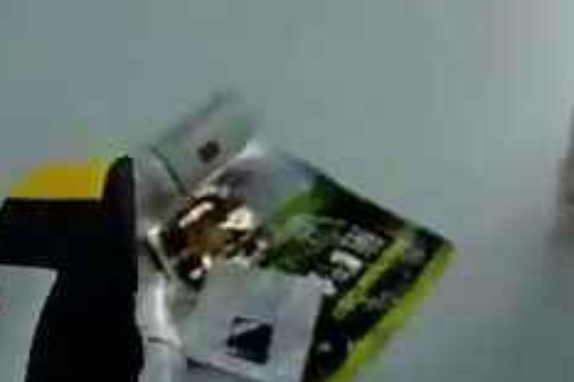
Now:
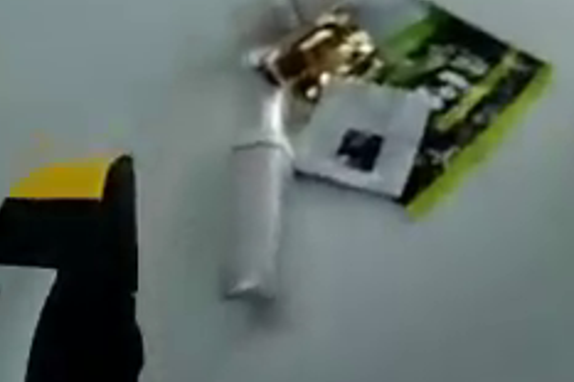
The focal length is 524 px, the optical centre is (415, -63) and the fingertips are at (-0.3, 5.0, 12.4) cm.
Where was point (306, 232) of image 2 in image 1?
out of view
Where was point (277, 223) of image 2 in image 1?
out of view
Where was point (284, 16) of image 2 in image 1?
[163, 183]
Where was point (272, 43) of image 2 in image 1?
[152, 214]
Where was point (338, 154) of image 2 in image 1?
[227, 345]
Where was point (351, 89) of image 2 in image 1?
[235, 273]
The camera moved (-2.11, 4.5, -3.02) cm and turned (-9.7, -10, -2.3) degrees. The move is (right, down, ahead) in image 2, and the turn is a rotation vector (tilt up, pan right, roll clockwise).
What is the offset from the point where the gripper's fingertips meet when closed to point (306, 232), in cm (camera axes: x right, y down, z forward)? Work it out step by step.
In image 1: out of view, so can't triangulate
Estimated depth ≈ 22.5 cm
Right of the camera ≈ -5.4 cm
Down from the camera ≈ 14.6 cm
Offset = (right, down, depth) − fingertips = (-5.4, 14.6, 22.5) − (-0.3, 5.0, 12.4) = (-5.1, 9.6, 10.1) cm
Is that point where the fingertips would close? no
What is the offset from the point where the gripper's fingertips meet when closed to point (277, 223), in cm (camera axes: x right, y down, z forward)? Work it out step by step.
In image 1: out of view, so can't triangulate
Estimated depth ≈ 21.0 cm
Right of the camera ≈ -6.4 cm
Down from the camera ≈ 13.2 cm
Offset = (right, down, depth) − fingertips = (-6.4, 13.2, 21.0) − (-0.3, 5.0, 12.4) = (-6.1, 8.2, 8.6) cm
Is that point where the fingertips would close? no
